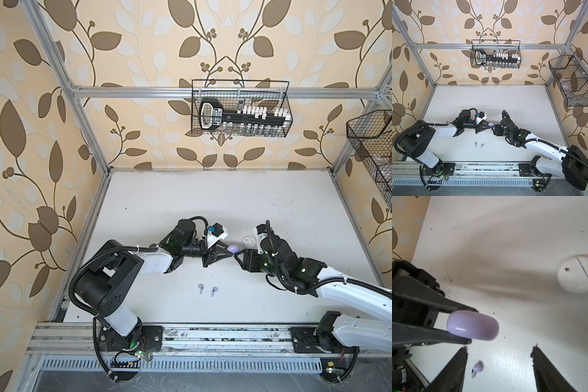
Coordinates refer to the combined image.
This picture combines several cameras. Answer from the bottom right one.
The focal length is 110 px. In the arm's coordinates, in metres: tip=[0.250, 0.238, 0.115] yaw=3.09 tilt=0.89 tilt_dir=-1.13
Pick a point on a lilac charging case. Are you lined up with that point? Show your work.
Lilac charging case: at (472, 327)
Where the gripper would land if it went straight down: (530, 340)
Offset right in the picture ~ -0.015 m
Offset up in the picture ~ 0.020 m
Picture right, in the arm's axes = (cos(yaw), sin(yaw)) = (cos(3.09), sin(3.09)) = (-0.999, 0.052)
Picture up, in the arm's axes = (-sin(yaw), cos(yaw)) = (-0.052, -0.999)
Move = offset right * picture right + offset up * picture up = -0.015 * (-0.999, 0.052) + 0.020 * (-0.052, -0.999) = (0.014, -0.021) m
Target = tip + move = (0.250, 0.238) + (0.014, -0.021) = (0.264, 0.217) m
Distance to move = sqrt(0.014**2 + (-0.021)**2) = 0.025 m
Lined up (within 0.02 m)? 0.025 >= 0.02, so no
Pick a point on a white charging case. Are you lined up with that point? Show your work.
White charging case: at (578, 275)
Where the gripper would land if it went straight down: (530, 340)
Offset right in the picture ~ 0.079 m
Offset up in the picture ~ 0.082 m
Picture right, in the arm's axes = (cos(yaw), sin(yaw)) = (cos(3.09), sin(3.09)) = (-0.999, 0.052)
Picture up, in the arm's axes = (-sin(yaw), cos(yaw)) = (-0.052, -0.999)
Move = offset right * picture right + offset up * picture up = 0.079 * (-0.999, 0.052) + 0.082 * (-0.052, -0.999) = (-0.083, -0.078) m
Target = tip + move = (0.250, 0.238) + (-0.083, -0.078) = (0.167, 0.160) m
Distance to move = sqrt((-0.083)**2 + (-0.078)**2) = 0.114 m
Lined up (within 0.02 m)? 0.114 >= 0.02, so no
